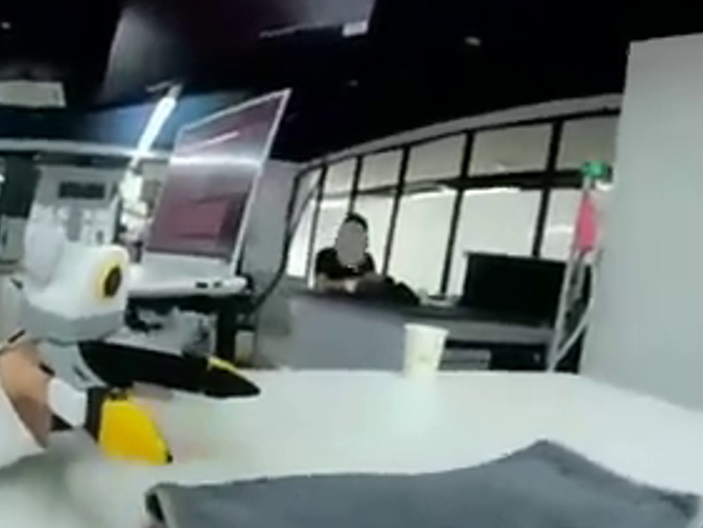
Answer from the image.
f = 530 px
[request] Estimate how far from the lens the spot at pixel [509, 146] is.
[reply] It's roughly 440.5 cm from the lens.
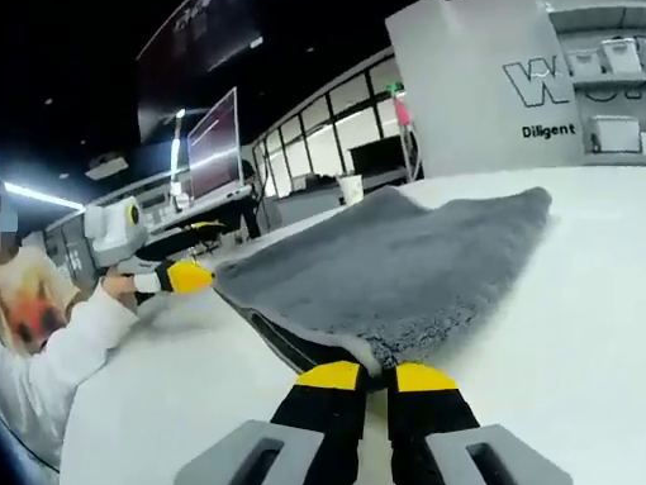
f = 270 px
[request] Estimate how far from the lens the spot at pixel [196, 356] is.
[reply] It's roughly 20.3 cm from the lens.
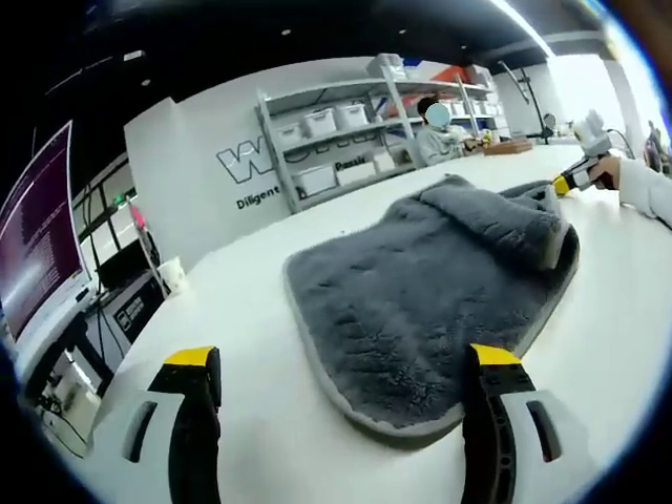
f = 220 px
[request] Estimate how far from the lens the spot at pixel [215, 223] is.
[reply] It's roughly 228.3 cm from the lens.
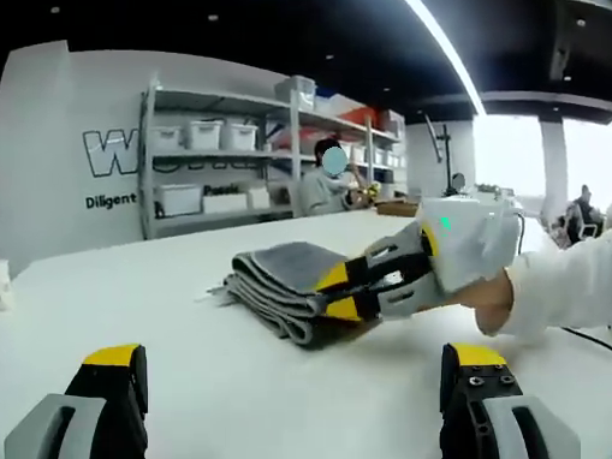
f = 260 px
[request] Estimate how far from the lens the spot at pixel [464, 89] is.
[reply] It's roughly 376.1 cm from the lens.
